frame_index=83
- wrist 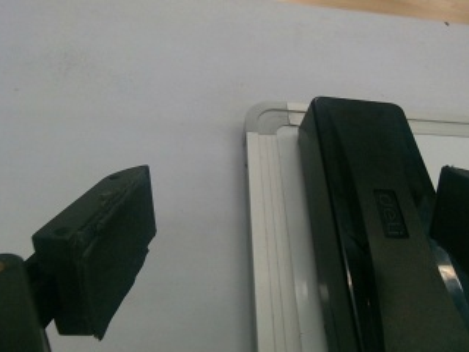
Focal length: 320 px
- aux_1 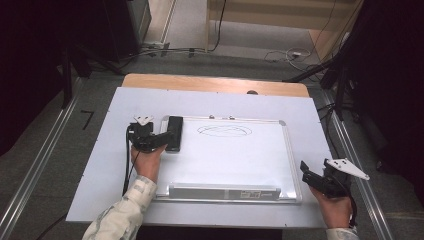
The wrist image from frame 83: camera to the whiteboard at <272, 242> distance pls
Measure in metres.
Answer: approximately 0.140 m
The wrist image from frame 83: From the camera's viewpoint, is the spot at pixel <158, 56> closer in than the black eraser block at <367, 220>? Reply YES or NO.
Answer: NO
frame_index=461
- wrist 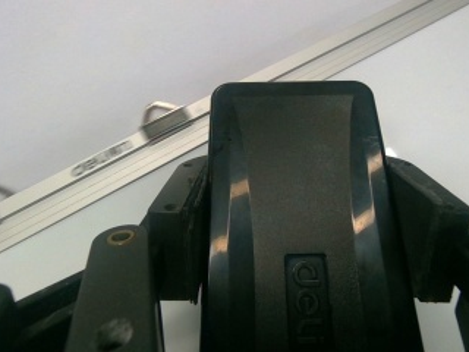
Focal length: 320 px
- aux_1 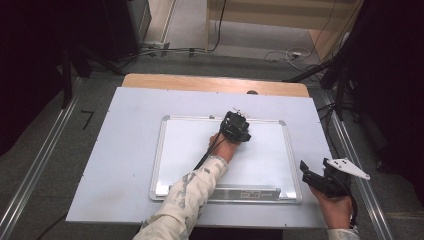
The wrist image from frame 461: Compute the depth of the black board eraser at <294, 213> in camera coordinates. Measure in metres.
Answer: approximately 0.072 m
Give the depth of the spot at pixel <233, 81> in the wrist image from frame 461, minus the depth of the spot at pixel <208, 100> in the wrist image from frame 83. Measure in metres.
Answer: -0.052 m
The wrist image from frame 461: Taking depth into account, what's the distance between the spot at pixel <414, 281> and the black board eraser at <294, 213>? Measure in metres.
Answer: approximately 0.030 m
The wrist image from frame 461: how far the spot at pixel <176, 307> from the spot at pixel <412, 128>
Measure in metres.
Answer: approximately 0.111 m
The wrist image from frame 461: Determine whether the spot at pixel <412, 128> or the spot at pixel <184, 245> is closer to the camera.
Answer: the spot at pixel <184, 245>
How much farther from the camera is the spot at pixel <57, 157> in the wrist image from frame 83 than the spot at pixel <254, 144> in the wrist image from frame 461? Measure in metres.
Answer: 0.087 m
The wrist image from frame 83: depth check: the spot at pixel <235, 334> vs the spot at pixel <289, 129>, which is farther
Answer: the spot at pixel <289, 129>
